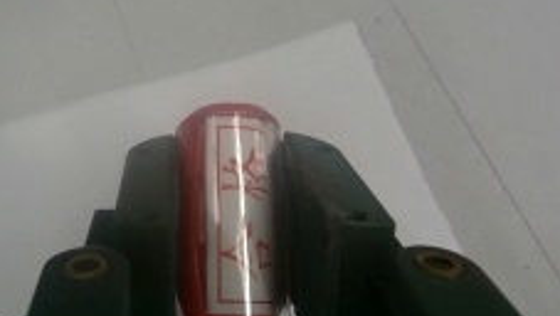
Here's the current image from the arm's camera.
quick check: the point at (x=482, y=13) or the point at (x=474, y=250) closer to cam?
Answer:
The point at (x=474, y=250).
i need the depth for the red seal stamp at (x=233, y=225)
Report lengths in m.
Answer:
About 0.088 m.
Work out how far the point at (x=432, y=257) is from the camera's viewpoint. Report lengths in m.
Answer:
About 0.077 m.
